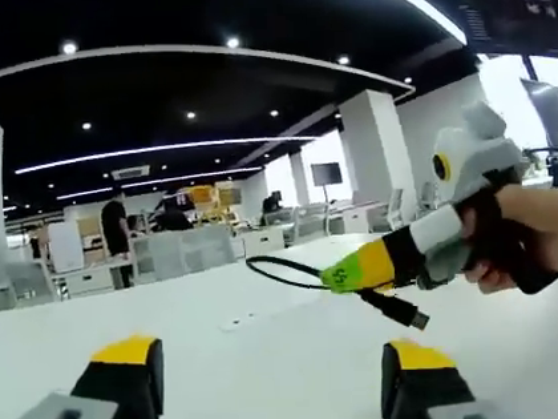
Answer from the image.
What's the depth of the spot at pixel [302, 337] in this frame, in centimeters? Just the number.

32.9

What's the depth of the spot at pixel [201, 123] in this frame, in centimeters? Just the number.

466.2

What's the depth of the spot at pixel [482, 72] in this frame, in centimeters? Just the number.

345.8

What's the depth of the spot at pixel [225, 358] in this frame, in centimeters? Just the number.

30.1

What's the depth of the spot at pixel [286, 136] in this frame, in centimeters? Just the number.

568.9

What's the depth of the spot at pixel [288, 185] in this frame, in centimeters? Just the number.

588.1

